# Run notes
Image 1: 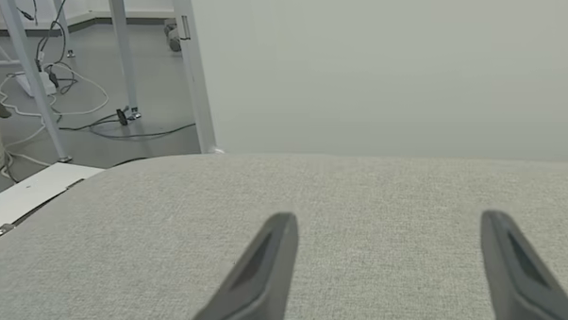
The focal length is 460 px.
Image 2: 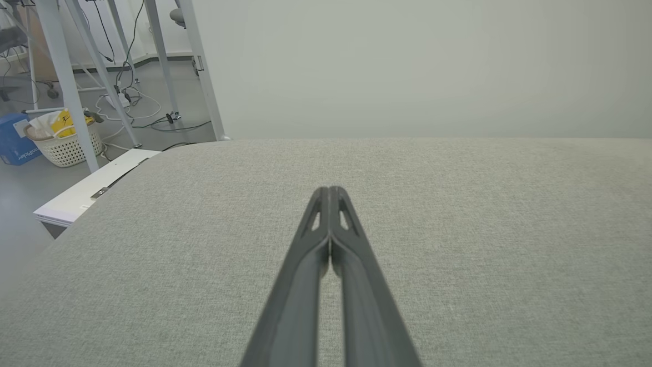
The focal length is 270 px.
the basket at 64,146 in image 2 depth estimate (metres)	1.116
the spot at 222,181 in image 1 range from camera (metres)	0.454
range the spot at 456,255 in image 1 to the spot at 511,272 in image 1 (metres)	0.245
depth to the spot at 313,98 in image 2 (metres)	0.669
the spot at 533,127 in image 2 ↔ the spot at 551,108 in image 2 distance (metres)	0.055
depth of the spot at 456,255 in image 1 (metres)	0.306
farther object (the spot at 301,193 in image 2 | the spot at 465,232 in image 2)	spot at 301,193 in image 2
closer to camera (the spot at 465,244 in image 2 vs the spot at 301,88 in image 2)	spot at 465,244 in image 2
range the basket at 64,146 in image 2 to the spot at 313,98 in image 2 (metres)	1.207
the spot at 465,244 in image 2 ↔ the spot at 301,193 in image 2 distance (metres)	0.185
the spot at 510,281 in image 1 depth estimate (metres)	0.077
